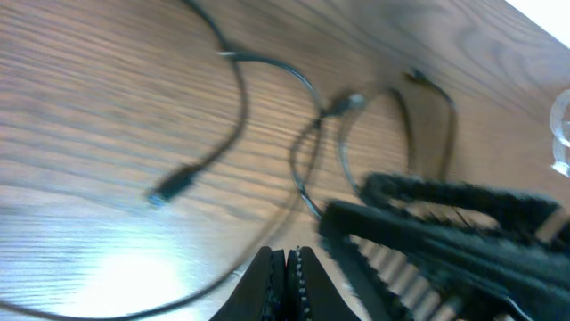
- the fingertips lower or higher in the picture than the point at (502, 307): higher
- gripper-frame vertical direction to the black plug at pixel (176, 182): down
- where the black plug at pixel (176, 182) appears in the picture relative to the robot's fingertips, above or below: above
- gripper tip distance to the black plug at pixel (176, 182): 17 centimetres
